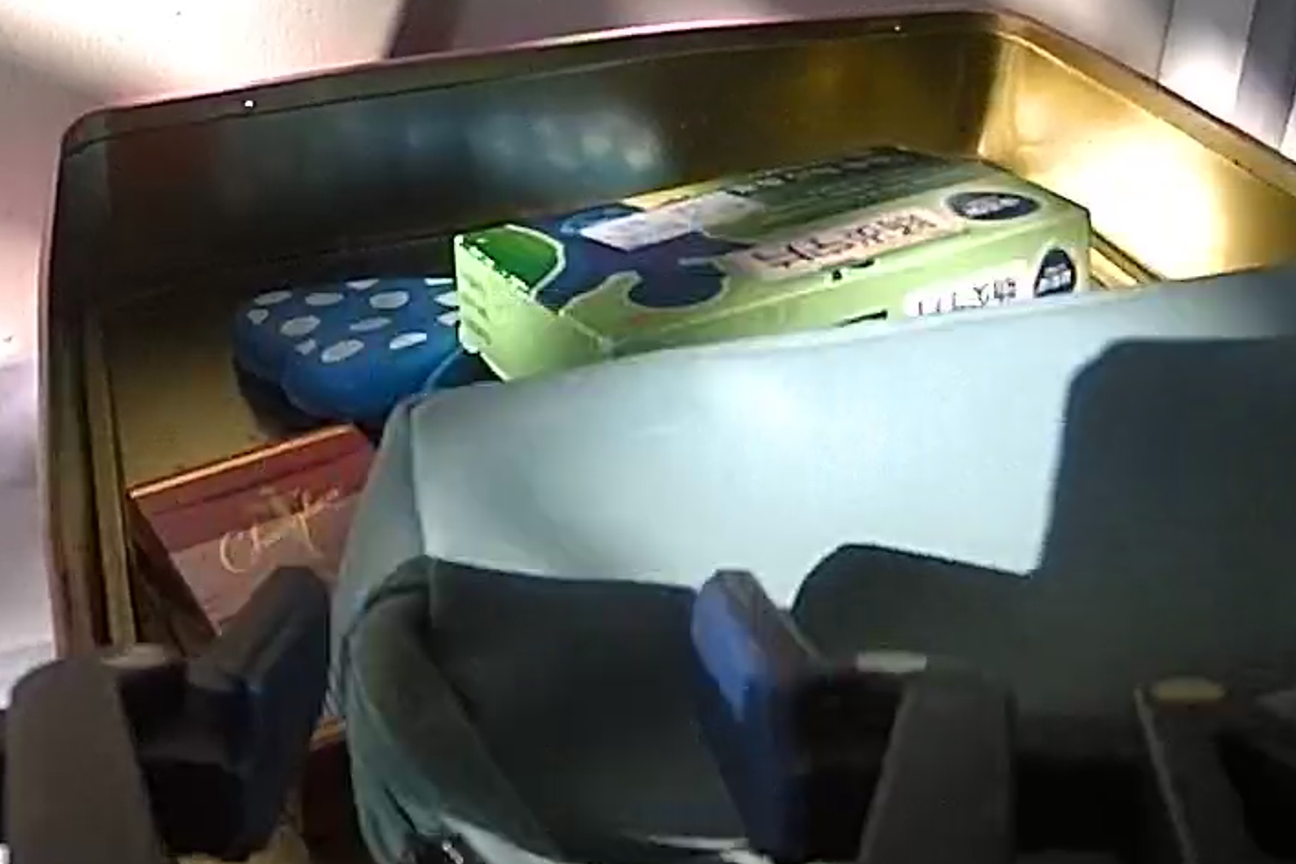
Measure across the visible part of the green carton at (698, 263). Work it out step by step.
Real size ≈ 13.9 cm
Edge pixels: (460, 299), (1077, 206)
Size in pixels = √((1077 - 460)² + (299 - 206)²) = 624 px
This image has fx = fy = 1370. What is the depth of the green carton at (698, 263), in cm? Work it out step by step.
Distance from the camera = focal length · real size / size in pixels = 1370 · 13.9 / 624 = 30.5 cm
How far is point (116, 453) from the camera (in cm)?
31.8
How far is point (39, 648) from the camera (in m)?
0.273
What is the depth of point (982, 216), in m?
0.283
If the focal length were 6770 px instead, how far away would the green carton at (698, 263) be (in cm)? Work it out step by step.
Distance from the camera = focal length · real size / size in pixels = 6770 · 13.9 / 624 = 150.8 cm
